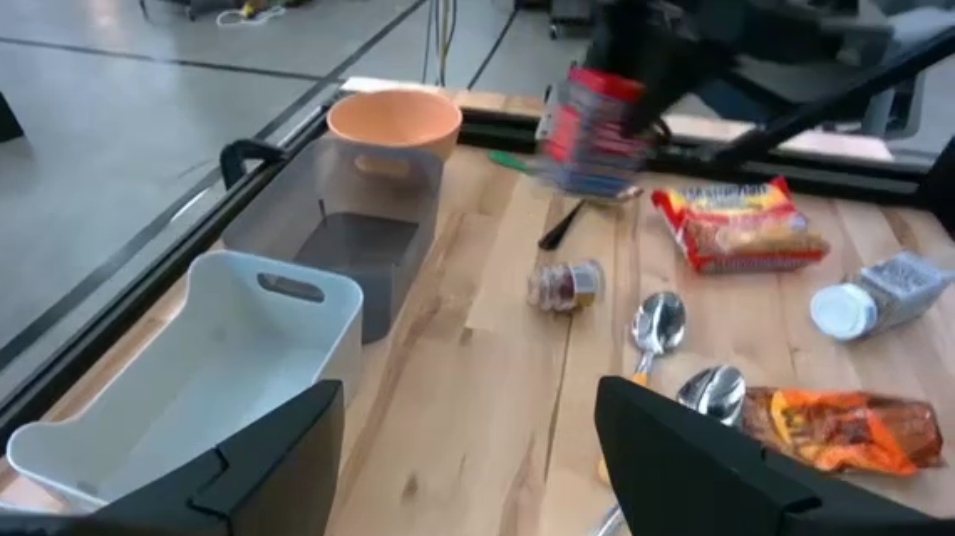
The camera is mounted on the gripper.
Query: Report the depth value at the small spice jar at x=565, y=285. Answer in inches.
Result: Estimated at 18.1 inches.
Query: How wide does the small spice jar at x=565, y=285 measure, in inches?
Result: About 1.6 inches.
Query: The small spice jar at x=565, y=285, length end to end, in inches?
Result: Around 2.5 inches long.
Query: Checking: how far is the orange bowl at x=391, y=118 from the small spice jar at x=565, y=285, in inches?
Result: I'd say 13.4 inches.
